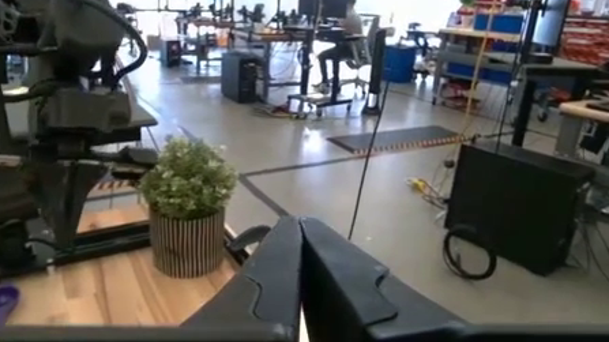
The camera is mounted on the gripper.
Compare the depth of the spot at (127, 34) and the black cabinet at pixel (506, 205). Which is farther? The black cabinet at pixel (506, 205)
